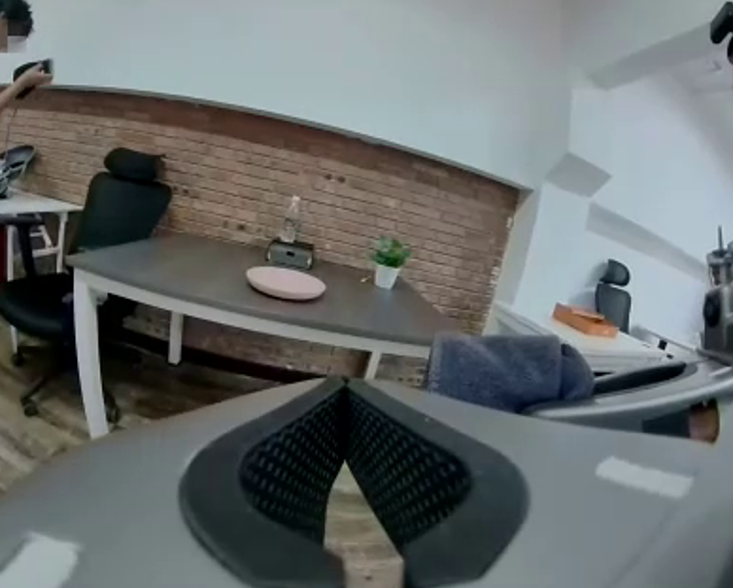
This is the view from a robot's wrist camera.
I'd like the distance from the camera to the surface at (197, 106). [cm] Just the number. 111.4
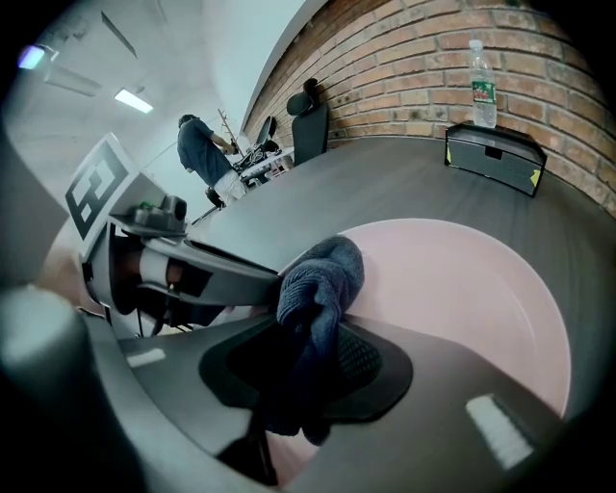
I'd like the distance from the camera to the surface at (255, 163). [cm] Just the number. 120.7
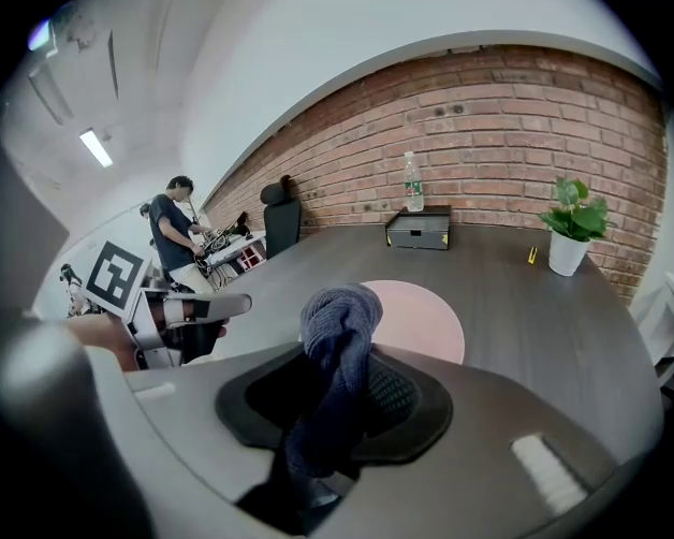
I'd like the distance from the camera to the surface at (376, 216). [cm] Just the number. 77.6
